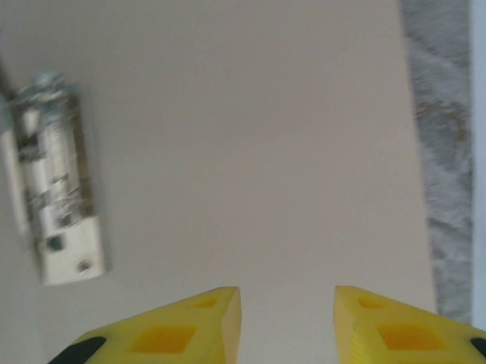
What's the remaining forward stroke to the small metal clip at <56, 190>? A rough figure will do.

8cm forward.

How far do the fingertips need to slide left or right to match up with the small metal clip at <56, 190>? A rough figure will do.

Close to 12cm left.

